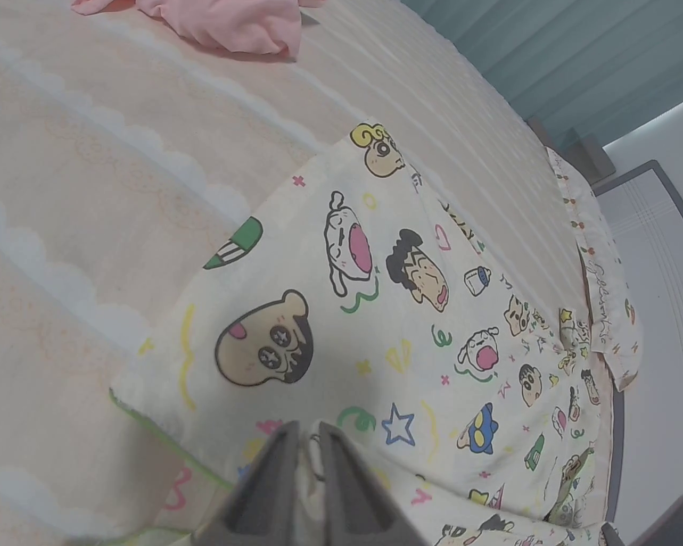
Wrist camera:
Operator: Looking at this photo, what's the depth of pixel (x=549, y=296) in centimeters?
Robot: I'd say 35.6 cm.
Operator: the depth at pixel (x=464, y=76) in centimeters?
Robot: Somewhere near 59.7 cm.
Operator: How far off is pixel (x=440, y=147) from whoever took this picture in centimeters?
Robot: Around 29.5 cm.
